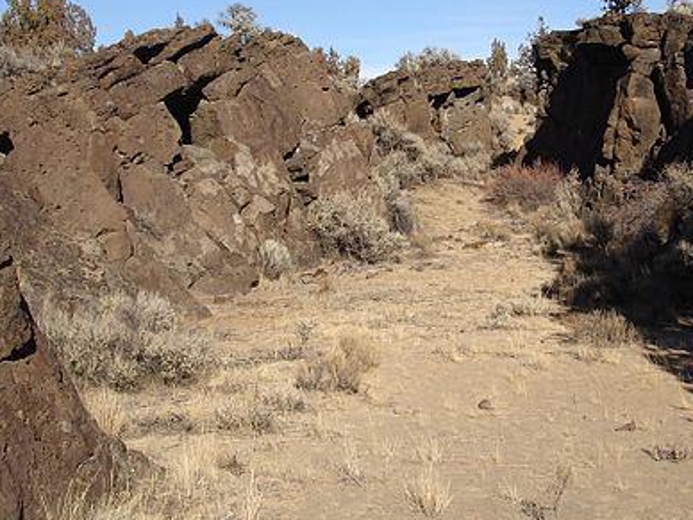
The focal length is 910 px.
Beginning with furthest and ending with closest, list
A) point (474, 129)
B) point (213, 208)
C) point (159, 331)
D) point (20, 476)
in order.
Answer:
point (474, 129), point (213, 208), point (159, 331), point (20, 476)

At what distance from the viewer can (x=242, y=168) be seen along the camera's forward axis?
65.5ft

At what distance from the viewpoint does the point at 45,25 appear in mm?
31526

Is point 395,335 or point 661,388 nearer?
point 661,388

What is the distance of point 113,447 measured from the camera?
6467mm

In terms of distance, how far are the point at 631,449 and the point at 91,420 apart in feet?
14.9

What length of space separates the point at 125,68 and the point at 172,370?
9.18 metres

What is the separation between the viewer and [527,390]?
10.3 meters

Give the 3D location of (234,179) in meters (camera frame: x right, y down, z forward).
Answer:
(-2.37, -1.72, 19.58)

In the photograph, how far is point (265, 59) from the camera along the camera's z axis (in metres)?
23.2

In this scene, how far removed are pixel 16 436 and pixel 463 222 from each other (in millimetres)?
22489

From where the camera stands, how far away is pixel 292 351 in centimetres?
1244

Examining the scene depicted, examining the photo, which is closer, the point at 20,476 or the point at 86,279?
the point at 20,476

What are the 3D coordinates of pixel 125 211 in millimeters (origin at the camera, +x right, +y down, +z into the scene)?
(-3789, -835, 15972)

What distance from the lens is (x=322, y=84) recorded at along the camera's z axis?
25011 millimetres

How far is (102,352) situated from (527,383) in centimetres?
488

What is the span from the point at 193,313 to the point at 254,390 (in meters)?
5.40

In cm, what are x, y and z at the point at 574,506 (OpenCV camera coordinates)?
(165, 179, 649)

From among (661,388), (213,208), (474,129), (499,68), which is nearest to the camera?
(661,388)

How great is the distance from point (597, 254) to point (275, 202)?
7.19 metres

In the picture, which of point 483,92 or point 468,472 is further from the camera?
point 483,92

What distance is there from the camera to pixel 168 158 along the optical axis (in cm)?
1815

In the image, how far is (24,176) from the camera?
14.7 meters
